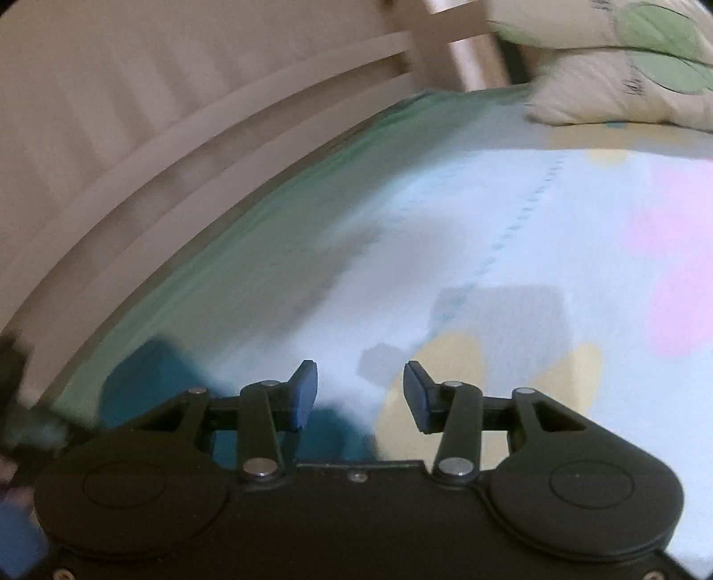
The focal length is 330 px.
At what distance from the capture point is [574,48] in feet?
1.020

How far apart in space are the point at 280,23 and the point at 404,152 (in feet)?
1.619

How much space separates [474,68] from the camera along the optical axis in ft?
2.709

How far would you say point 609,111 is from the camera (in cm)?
32.6

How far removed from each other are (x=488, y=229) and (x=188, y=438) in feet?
1.083

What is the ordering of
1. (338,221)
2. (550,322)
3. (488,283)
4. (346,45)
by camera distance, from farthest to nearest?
(346,45)
(338,221)
(488,283)
(550,322)

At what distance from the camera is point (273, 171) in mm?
660

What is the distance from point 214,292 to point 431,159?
438 millimetres

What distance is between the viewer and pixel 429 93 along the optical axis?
34.35 inches

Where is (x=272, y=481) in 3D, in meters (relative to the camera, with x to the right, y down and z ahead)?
(-0.016, 0.034, 0.053)

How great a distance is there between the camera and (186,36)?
49.4cm

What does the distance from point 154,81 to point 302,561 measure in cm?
78.3

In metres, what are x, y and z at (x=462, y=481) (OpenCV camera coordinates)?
(0.019, 0.034, 0.052)

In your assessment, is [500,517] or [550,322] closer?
[500,517]

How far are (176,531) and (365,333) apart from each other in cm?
26.4

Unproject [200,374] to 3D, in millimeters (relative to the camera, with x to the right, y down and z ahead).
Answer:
(-196, 97, 368)

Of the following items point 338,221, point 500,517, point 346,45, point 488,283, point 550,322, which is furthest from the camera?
point 346,45

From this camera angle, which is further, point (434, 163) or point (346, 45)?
point (346, 45)

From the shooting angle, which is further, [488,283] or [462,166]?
[462,166]

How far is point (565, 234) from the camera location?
265 millimetres

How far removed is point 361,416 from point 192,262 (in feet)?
1.706

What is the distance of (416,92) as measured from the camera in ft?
2.812

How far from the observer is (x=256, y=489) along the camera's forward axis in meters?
0.050
